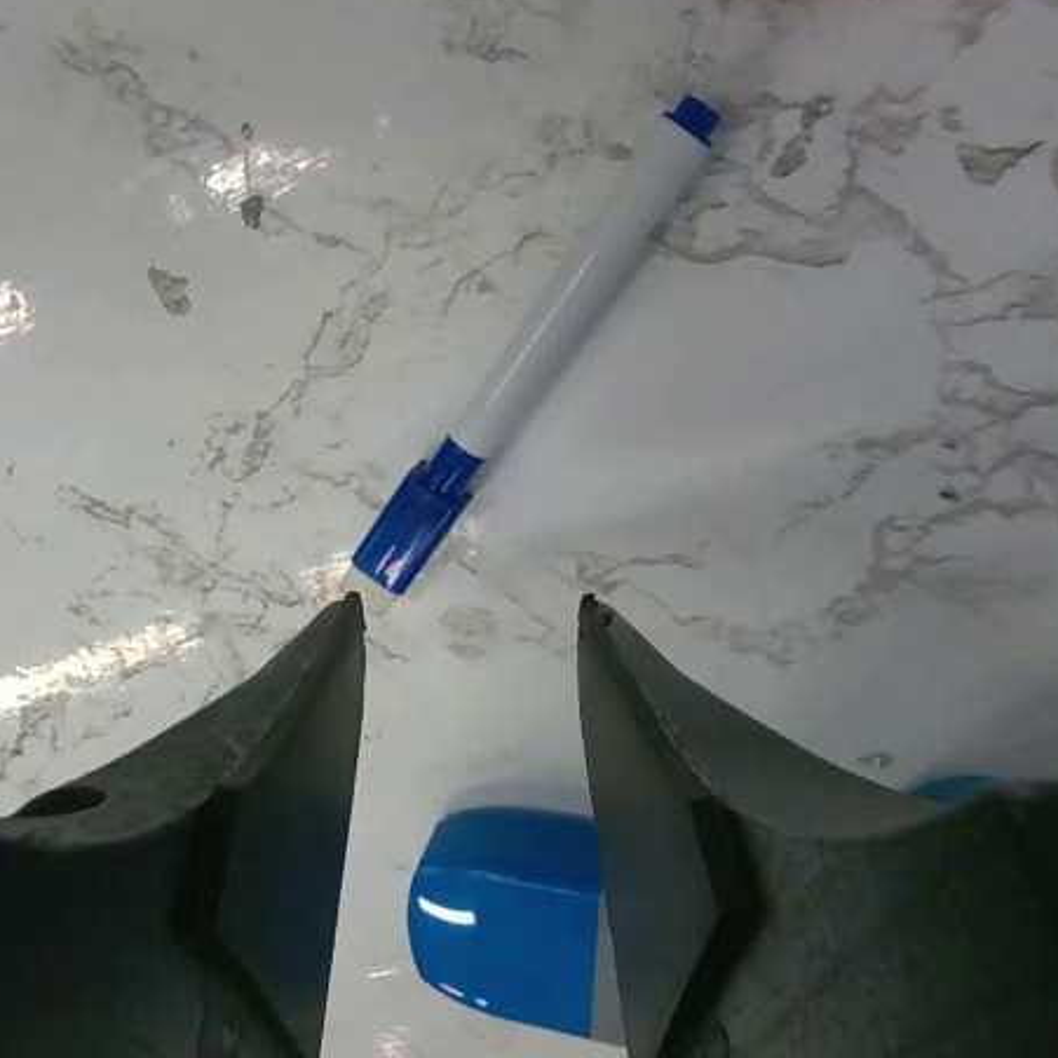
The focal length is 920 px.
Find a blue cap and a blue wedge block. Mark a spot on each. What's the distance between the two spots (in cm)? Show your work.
Blue cap: pixel (411, 529), depth ≈ 18.2 cm
Blue wedge block: pixel (498, 920), depth ≈ 19.1 cm
Offset in the image plane ≈ 8.4 cm
Depth offset = 19.1 - 18.2 = 0.9 cm
Distance = sqrt(offset in the image plane^2 + depth offset^2) = sqrt(8.4^2 + 0.9^2) = 8.4 cm
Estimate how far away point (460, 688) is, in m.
0.200
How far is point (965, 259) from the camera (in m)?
0.151
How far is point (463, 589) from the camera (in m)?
0.192
